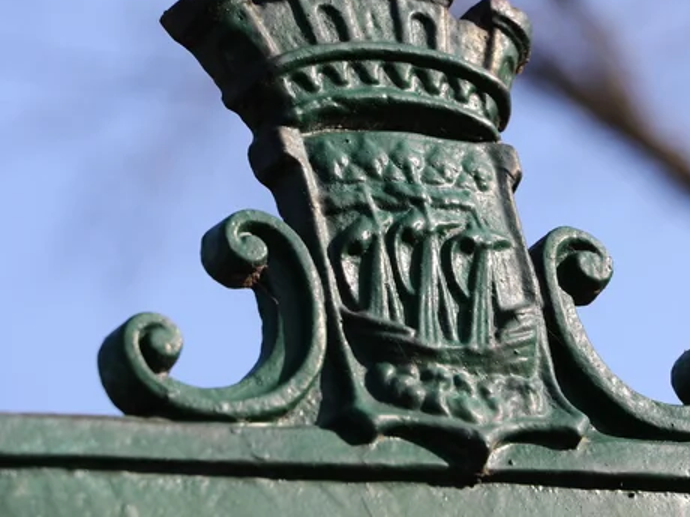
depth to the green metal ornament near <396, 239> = 79.5 cm
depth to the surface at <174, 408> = 74.7 cm
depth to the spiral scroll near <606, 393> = 80.2 cm
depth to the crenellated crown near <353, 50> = 82.3 cm
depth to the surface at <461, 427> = 76.4 cm
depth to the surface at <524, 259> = 81.8 cm
